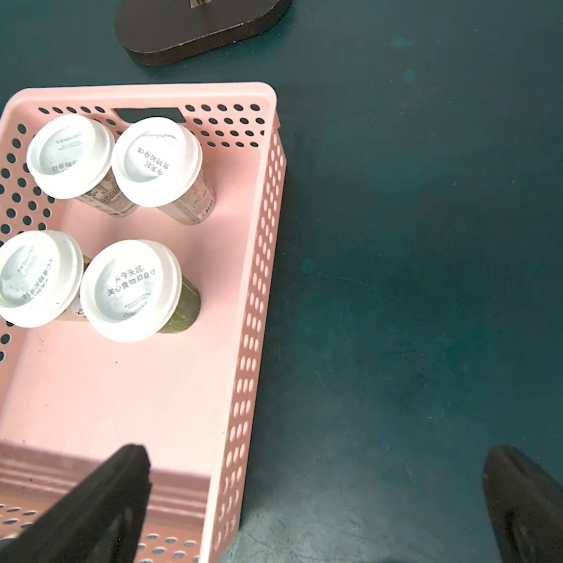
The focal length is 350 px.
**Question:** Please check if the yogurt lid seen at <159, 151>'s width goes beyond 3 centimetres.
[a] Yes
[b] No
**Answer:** [a] Yes

